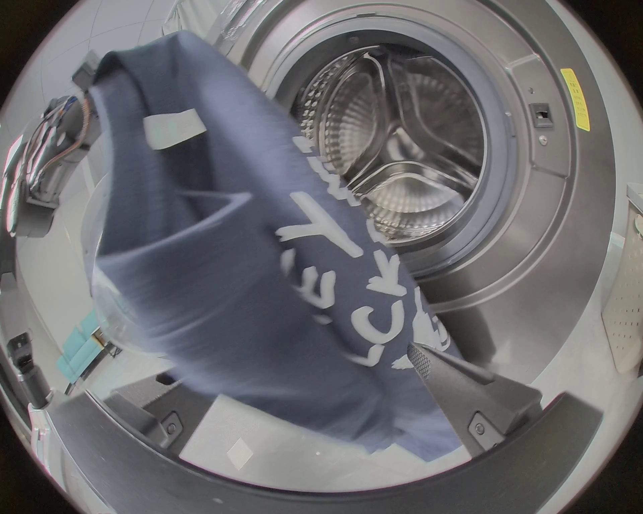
1. Which is the far one, point (340, 120) or the drum near (402, 147)? Reply in plain English.
Point (340, 120) is deeper.
2. Which is closest to the camera between point (463, 162) and point (443, 285)? Reply in plain English.
Should be point (443, 285).
3. How much farther off is point (380, 157) than point (390, 130)? Reply in plain English.
Around 5.9 cm deeper.
4. distance from camera to point (361, 182)? Reply in plain English.
The camera is 48.4 cm from point (361, 182).
5. Less than 20 cm from the camera: is that where point (409, 141) is?
no
